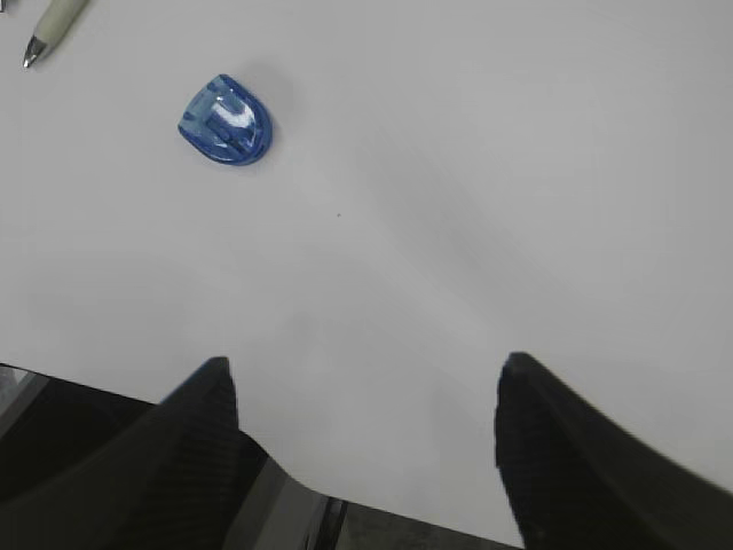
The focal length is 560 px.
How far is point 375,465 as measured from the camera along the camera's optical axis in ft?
0.976

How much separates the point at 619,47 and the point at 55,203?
0.290 m

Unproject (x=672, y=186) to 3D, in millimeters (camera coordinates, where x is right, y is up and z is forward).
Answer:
(146, 32, 273)

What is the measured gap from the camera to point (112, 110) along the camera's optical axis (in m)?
0.285

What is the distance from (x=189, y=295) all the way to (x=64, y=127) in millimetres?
105

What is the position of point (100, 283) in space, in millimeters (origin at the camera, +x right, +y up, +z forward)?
(-140, -16, 296)

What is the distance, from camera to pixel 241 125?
267 mm

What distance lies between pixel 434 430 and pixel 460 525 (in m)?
0.053

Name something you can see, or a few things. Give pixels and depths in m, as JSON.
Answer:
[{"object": "blue sharpener", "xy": [226, 120], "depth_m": 0.267}]

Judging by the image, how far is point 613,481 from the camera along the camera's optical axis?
0.073 metres

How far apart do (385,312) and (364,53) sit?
0.129 m

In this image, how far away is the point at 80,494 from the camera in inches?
2.80

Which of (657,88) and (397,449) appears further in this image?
(397,449)

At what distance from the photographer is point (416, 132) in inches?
10.91

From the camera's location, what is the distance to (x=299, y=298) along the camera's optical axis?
0.952 feet

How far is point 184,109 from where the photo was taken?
283 millimetres
